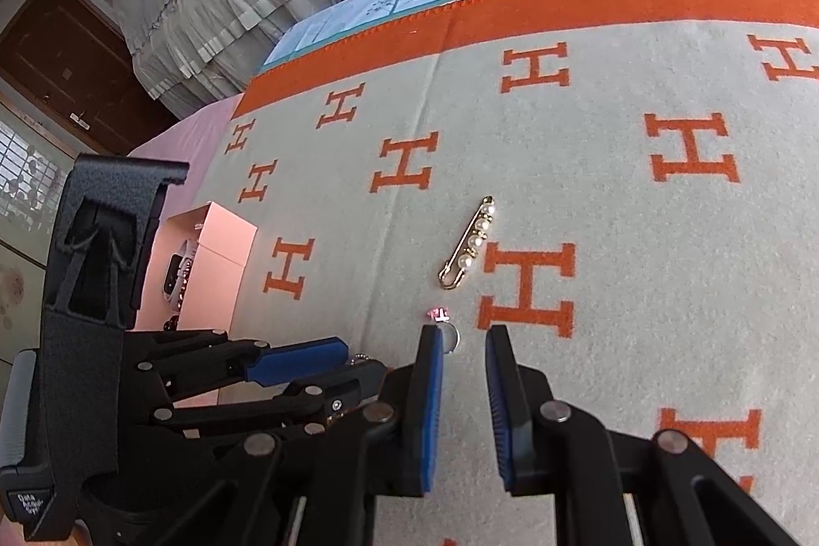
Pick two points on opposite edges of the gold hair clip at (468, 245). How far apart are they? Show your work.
Actual size ≈ 5.2 cm
Endpoints: (444, 288), (494, 202)
Apparent size = √((494 − 444)² + (288 − 202)²) = 99 px
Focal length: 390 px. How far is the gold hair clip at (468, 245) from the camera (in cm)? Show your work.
Distance = focal length × actual size ÷ apparent size = 390 × 5.2 ÷ 99 = 20.5 cm
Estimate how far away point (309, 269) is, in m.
0.245
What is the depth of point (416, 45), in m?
0.306
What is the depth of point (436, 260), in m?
0.205
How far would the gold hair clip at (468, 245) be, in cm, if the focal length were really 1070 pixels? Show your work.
Distance = focal length × actual size ÷ apparent size = 1070 × 5.2 ÷ 99 = 56.2 cm
